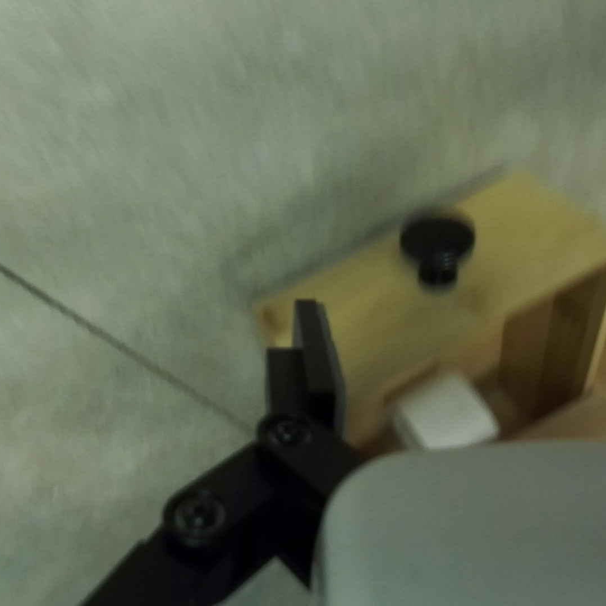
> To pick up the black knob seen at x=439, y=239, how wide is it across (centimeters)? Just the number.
2.8
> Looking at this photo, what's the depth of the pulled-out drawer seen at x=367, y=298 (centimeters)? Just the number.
26.9
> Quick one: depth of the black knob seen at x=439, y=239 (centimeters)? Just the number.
24.9
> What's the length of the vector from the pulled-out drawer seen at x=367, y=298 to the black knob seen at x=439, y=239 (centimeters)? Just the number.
4.1
